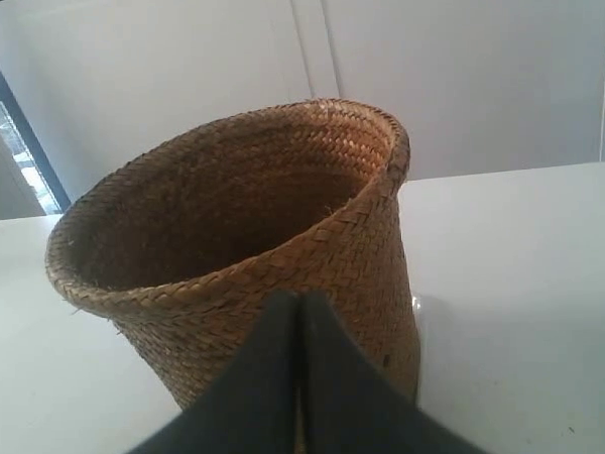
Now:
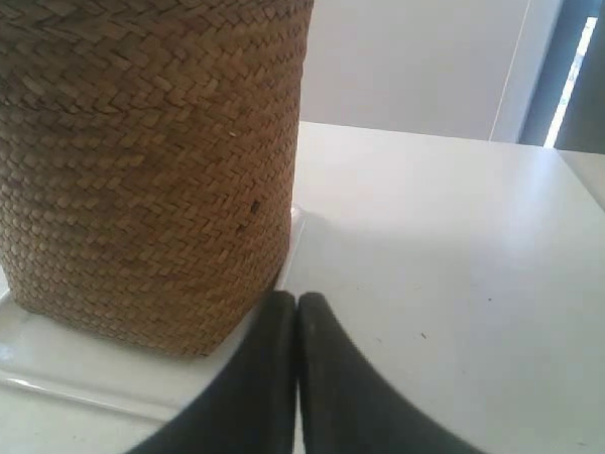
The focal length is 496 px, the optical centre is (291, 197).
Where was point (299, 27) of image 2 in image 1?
[390, 212]
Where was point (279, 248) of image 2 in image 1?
[412, 365]
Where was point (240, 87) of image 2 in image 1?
[354, 286]
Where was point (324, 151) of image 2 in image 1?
[426, 218]
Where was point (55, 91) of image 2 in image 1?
[220, 339]
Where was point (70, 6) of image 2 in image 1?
[224, 299]
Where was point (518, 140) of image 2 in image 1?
out of view
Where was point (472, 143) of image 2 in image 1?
[578, 171]
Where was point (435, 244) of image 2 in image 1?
[563, 314]
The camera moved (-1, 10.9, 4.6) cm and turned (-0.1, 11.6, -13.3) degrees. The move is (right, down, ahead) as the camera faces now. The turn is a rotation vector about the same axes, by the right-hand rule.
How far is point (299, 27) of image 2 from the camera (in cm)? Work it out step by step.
In image 1: (390, 212)
Lens distortion: small
Without the rotation = (390, 212) rotated by (0.1, -11.6, 13.3) degrees = (283, 221)
Shift in y = 221 - 27 = 194 px
Pixels from centre = 221 - 197 = 24 px
Depth = (focal length · move down - pixels from centre · move ahead) / shift = (496 · 10.9 - 24 · 4.6) / 194 = (5406.4 - 110.4) / 194 = 5296 / 194 = 27.3 cm
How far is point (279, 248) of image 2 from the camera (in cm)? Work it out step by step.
In image 1: (412, 365)
Lens distortion: small
Without the rotation = (412, 365) rotated by (0.1, -11.6, 13.3) degrees = (270, 372)
Shift in y = 372 - 248 = 124 px
Pixels from centre = 372 - 197 = 175 px
Depth = (focal length · move down - pixels from centre · move ahead) / shift = (496 · 10.9 - 175 · 4.6) / 124 = (5406.4 - 805) / 124 = 4601.4 / 124 = 37.1 cm
